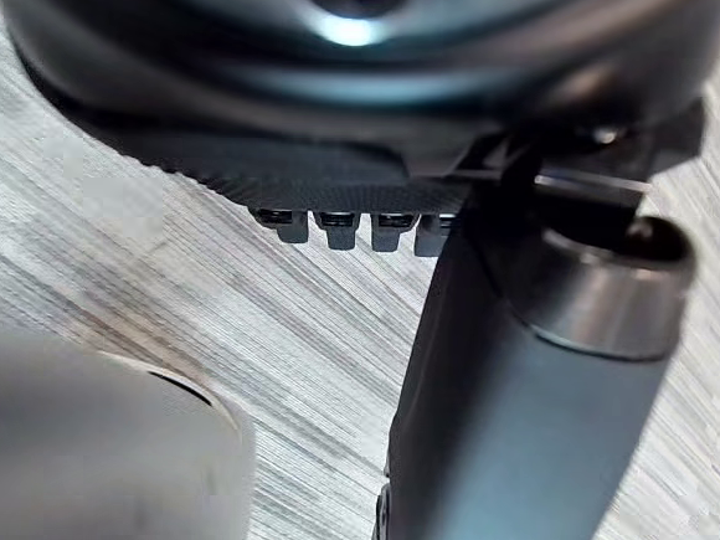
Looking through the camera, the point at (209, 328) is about 21 inches away.
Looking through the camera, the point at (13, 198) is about 19 inches away.
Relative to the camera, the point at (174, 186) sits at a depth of 20 inches.
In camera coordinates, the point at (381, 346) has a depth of 24 inches.
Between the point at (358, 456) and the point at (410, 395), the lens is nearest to the point at (410, 395).
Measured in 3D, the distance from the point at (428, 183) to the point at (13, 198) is 24 inches.
